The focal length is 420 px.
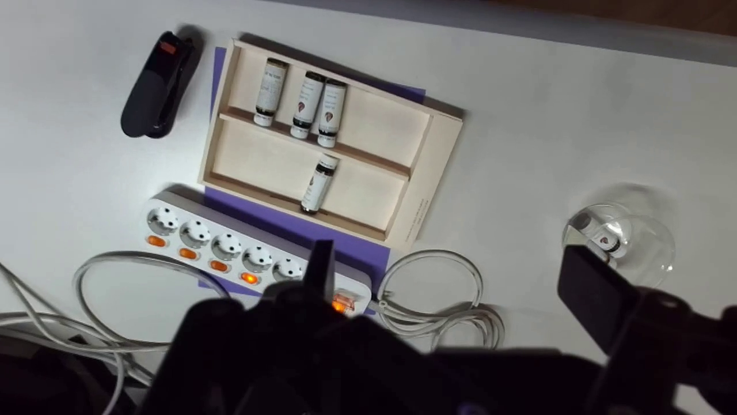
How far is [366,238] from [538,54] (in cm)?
31.0

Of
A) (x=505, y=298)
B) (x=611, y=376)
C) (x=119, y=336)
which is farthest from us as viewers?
(x=119, y=336)

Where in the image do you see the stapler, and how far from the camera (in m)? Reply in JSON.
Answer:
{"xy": [150, 92], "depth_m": 0.488}

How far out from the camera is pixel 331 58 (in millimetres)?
513

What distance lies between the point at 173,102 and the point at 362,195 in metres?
0.261

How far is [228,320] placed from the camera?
0.337 feet

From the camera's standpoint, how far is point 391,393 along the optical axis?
7.7 centimetres

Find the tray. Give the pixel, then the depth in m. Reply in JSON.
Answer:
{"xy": [432, 161], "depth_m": 0.520}

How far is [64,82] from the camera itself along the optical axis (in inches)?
20.80

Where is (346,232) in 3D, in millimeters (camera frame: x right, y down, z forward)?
(-31, 30, 556)

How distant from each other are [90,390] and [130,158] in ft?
1.358

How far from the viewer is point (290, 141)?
0.531 metres

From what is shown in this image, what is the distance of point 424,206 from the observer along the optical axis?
0.541 m

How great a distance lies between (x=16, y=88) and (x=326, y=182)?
15.91 inches

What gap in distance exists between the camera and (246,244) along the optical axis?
1.876ft

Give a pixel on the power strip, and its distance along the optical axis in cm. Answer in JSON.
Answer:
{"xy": [257, 257], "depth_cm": 58.4}

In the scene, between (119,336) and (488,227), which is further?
(119,336)

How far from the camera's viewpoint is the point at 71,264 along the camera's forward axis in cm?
61.4

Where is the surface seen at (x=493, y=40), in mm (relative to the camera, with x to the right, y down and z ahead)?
(147, -203, 505)

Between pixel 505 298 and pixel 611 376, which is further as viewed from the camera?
pixel 505 298
